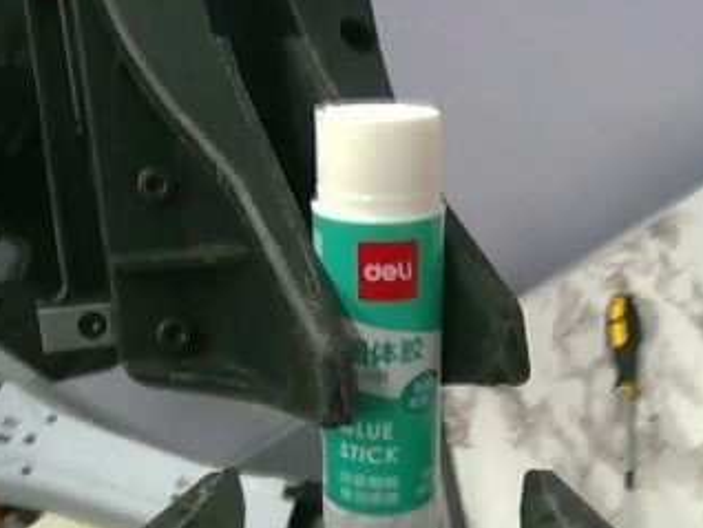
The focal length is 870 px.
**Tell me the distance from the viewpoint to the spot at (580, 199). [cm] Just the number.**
74.0

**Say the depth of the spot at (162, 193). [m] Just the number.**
0.178

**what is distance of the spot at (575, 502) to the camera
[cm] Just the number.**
11.9

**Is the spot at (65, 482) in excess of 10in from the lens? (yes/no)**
yes

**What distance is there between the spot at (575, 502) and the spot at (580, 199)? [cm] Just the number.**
64.8

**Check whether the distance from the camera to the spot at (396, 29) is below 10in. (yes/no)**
no

